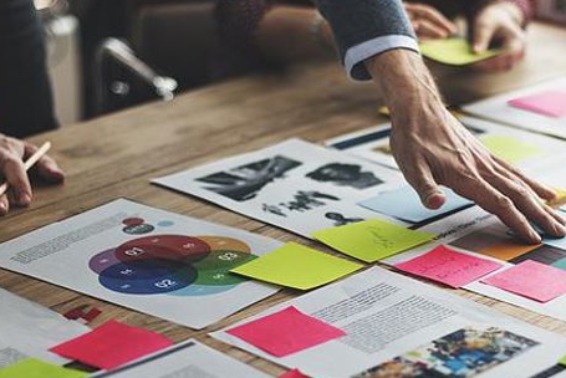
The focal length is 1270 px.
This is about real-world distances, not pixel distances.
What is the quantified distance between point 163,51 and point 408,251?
1506 millimetres

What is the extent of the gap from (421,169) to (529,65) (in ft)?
2.24

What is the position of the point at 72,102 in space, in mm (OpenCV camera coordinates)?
(-689, -282, 4260)

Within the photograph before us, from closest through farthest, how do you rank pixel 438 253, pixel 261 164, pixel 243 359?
pixel 243 359 → pixel 438 253 → pixel 261 164

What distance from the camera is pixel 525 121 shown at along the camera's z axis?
6.33 ft

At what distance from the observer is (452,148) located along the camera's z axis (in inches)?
63.3

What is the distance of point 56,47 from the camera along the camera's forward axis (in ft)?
13.4

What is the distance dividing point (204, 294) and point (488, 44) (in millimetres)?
963

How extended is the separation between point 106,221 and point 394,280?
389 millimetres

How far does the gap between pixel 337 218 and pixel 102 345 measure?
0.42 metres

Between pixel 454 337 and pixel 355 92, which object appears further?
pixel 355 92

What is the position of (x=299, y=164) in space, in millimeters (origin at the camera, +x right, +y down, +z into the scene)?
(23, -33, 1767)

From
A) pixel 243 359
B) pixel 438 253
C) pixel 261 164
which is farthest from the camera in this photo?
pixel 261 164

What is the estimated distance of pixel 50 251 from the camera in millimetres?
1504

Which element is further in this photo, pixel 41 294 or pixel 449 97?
pixel 449 97

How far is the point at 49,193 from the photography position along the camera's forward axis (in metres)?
1.68

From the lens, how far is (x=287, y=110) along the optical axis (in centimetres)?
199

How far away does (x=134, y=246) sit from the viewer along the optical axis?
4.93 feet

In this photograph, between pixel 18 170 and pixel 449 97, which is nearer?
pixel 18 170

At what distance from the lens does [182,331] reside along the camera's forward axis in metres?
1.30

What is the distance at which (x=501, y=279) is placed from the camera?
140cm

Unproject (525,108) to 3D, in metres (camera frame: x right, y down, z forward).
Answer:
(0.38, -0.13, 1.98)

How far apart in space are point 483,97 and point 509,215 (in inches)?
21.9
